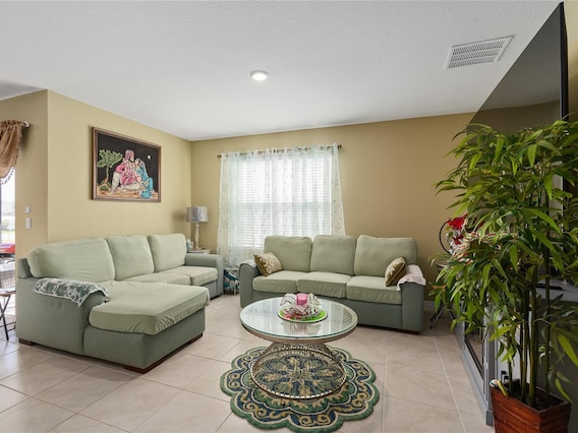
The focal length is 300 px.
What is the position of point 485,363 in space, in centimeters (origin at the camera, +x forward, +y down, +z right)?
(193, 94, 126)

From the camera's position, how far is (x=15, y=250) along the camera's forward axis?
3.27 metres

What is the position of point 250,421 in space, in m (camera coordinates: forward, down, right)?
(1.80, 1.24, -0.23)

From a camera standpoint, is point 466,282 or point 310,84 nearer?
point 466,282

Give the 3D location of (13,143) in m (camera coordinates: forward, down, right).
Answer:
(3.18, -0.79, -3.00)

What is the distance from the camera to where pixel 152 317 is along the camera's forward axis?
2.31 meters

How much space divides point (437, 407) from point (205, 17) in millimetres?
3001

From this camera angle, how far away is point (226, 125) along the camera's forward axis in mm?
4339

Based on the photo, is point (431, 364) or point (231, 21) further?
point (431, 364)

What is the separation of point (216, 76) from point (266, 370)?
8.65 feet

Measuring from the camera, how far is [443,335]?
3161 millimetres

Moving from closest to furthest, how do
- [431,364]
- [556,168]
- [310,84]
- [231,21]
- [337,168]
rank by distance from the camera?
[556,168]
[231,21]
[431,364]
[310,84]
[337,168]

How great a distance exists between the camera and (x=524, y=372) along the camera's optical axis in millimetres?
1301

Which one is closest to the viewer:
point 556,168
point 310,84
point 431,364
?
point 556,168

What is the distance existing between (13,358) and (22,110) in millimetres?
2549

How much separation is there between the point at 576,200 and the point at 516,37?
1748 millimetres

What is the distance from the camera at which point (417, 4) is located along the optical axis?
1.89 meters

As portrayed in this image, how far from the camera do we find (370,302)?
128 inches

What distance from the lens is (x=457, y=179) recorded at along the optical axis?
12.6ft

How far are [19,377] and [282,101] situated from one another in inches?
136

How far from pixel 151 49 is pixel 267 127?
225 centimetres

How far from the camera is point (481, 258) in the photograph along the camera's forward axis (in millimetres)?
1228

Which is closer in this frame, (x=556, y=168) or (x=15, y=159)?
(x=556, y=168)
